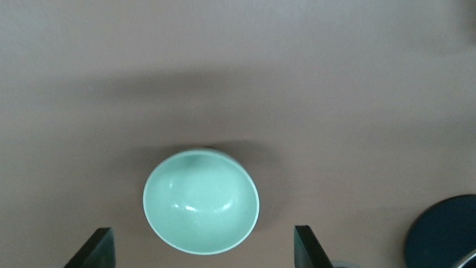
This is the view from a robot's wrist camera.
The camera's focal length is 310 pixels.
Q1. Is the gripper to the left of the blue bowl at (x=201, y=205) in the image?
A1. nope

Q2. How far ahead, along the approach direction, is the blue bowl at (x=201, y=205) from the gripper fingers in millimeters? Reply in plain English.
A2. For the fingertips to be even with the blue bowl at (x=201, y=205), the arm must advance 231 millimetres.

